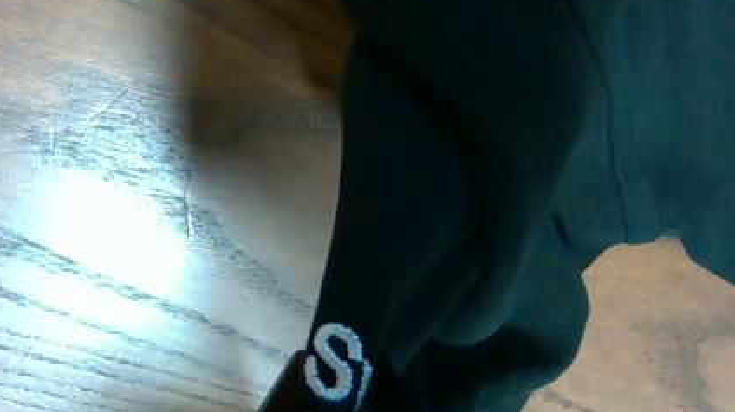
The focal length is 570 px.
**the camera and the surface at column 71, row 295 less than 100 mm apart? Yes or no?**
no

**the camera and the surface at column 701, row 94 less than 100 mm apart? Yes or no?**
no

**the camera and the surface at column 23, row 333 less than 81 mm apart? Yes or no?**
no

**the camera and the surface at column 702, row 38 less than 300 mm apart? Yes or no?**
yes

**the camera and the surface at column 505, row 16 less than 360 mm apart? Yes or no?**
yes

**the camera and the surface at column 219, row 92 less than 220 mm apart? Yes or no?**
yes

